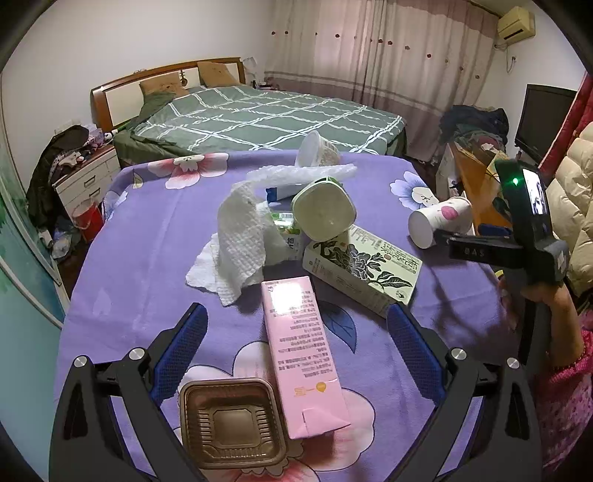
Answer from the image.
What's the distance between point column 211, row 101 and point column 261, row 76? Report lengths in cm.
about 156.1 centimeters
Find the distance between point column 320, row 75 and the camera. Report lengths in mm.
about 2410 millimeters
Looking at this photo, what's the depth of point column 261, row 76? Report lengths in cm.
about 265.7 centimeters
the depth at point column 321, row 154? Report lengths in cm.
about 32.5 centimeters
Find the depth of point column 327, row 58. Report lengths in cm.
about 220.8 centimeters
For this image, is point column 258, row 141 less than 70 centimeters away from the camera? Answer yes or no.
no
